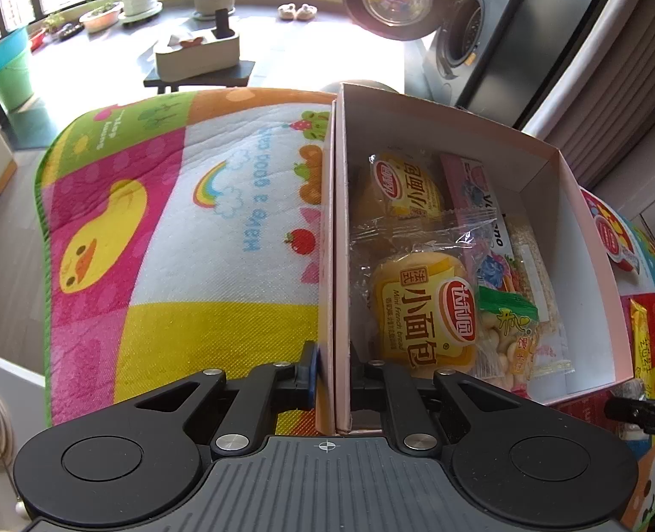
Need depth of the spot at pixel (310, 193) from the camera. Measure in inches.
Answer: Roughly 8.8 inches.
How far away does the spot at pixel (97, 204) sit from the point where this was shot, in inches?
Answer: I'd estimate 10.2 inches.
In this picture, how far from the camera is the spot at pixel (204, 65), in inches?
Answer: About 26.6 inches from the camera.
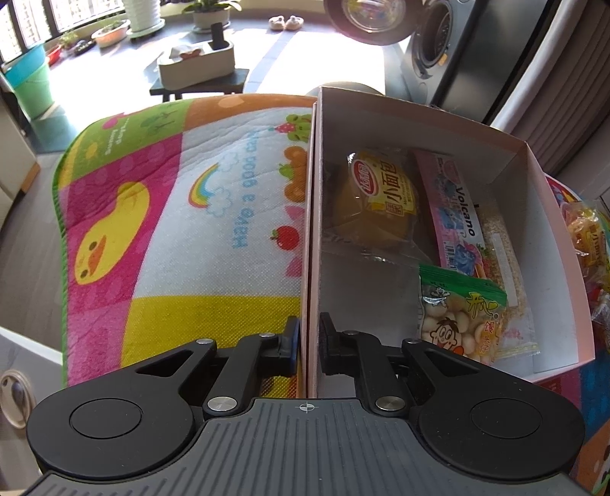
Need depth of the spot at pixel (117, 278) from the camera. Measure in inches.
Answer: Roughly 7.6 inches.
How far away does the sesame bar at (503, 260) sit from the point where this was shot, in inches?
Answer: I'd estimate 7.4 inches.
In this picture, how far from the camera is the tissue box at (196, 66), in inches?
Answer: About 25.2 inches from the camera.
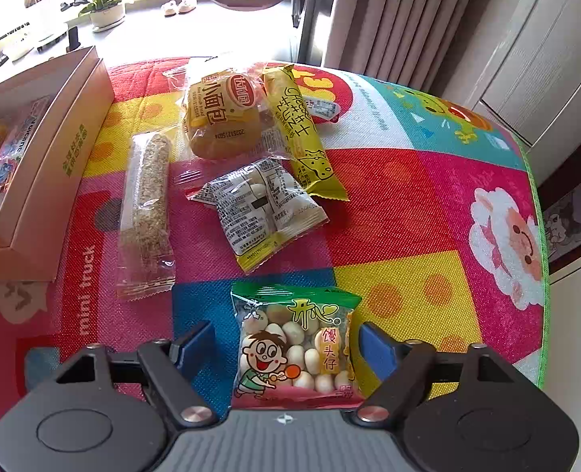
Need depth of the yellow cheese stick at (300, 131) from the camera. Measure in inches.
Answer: Roughly 7.4 inches.
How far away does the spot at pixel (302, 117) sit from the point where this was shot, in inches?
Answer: I'd estimate 7.5 inches.
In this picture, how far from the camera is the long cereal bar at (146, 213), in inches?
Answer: About 6.0 inches from the camera.
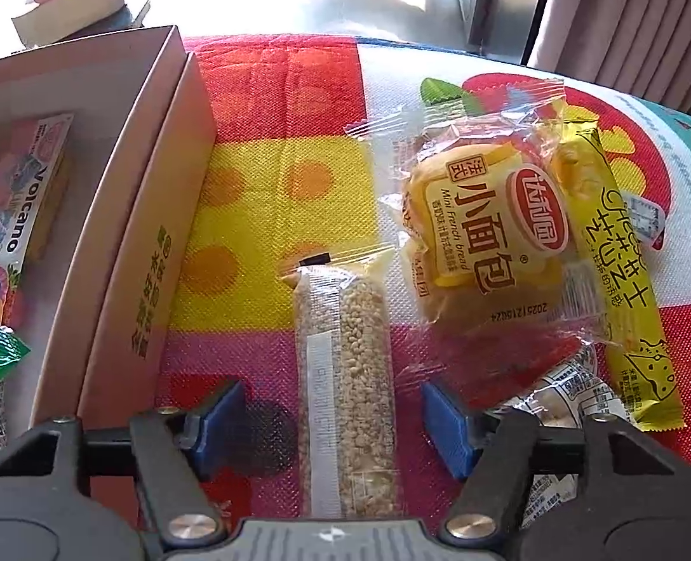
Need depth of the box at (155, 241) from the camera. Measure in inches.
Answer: Roughly 6.1 inches.
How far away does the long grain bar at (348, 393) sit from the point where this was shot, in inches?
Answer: I'd estimate 5.3 inches.
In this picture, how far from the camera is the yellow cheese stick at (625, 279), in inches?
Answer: About 5.7 inches from the camera.
